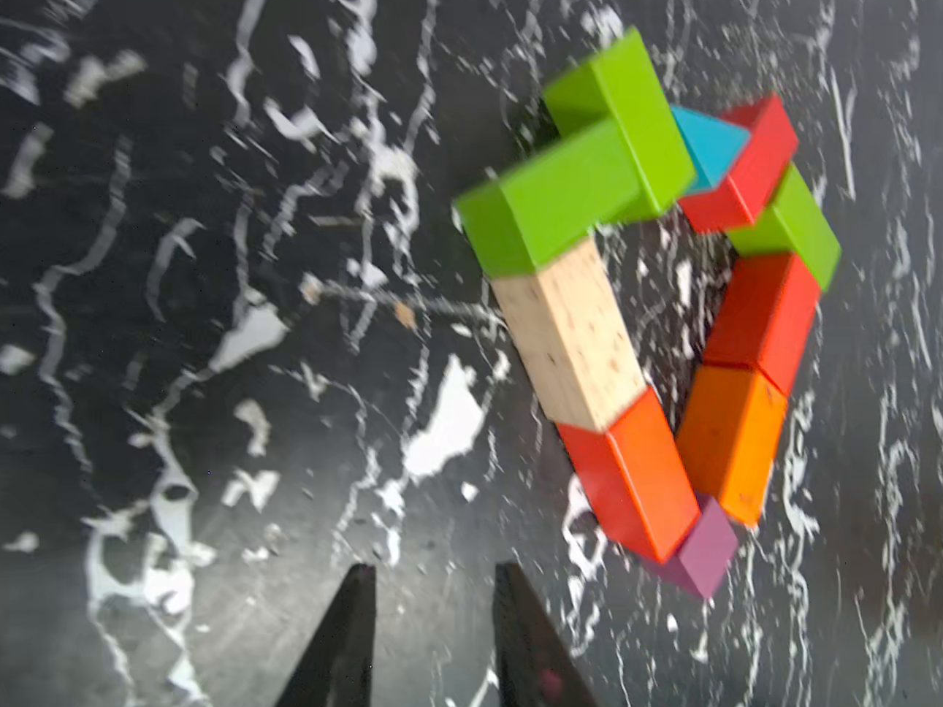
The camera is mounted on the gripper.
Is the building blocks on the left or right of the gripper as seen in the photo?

right

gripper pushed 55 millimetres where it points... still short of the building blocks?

yes

